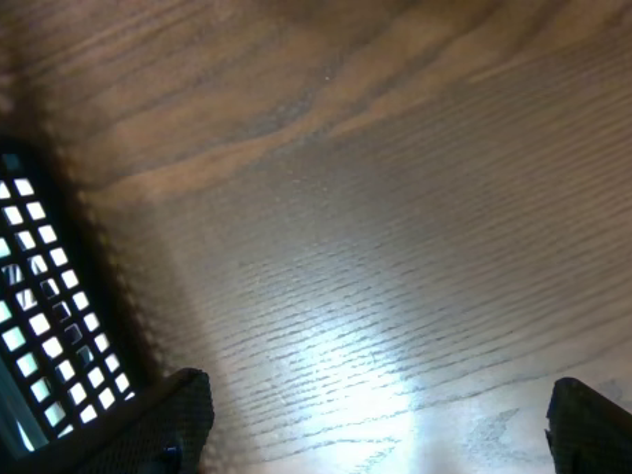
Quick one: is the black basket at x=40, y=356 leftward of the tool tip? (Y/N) Y
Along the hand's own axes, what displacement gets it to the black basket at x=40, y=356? left 14.6 cm, down 5.2 cm, forward 8.1 cm
